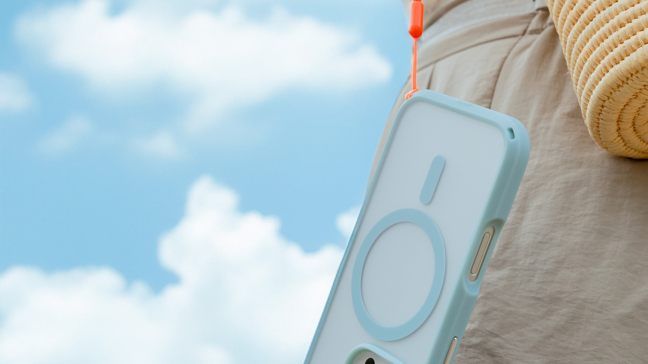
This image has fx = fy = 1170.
Prompt: how far away is the light blue phone case near (407, 281) from the camera in this shot
Roughly is fine.
Response: 469 mm

Prompt: Give me the depth of point (495, 295). Roughly is fine.
Response: 508 mm

Prompt: I'd like to know the distance between the light blue phone case near (407, 281) and the magsafe ring on case near (406, 274). Roughly is fine.
Response: 3 mm

